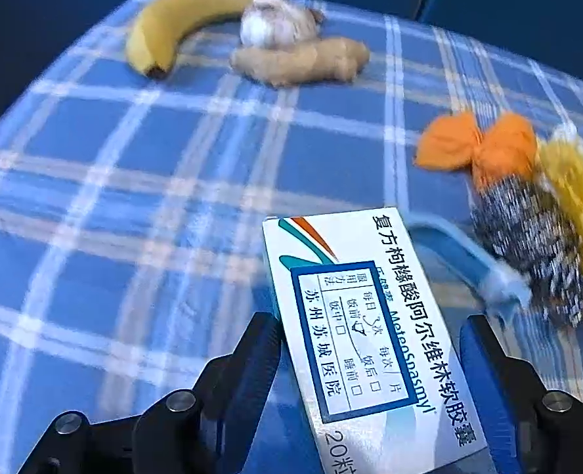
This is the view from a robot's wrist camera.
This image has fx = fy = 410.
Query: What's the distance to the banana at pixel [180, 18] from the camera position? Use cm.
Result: 25.1 centimeters
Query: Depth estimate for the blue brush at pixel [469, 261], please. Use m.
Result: 0.166 meters
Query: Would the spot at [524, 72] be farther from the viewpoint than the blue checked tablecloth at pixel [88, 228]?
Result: yes
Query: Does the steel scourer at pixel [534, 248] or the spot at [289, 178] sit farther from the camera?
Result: the spot at [289, 178]
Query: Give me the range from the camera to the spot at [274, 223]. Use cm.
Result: 13.7 centimeters
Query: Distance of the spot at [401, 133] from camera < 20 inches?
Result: yes
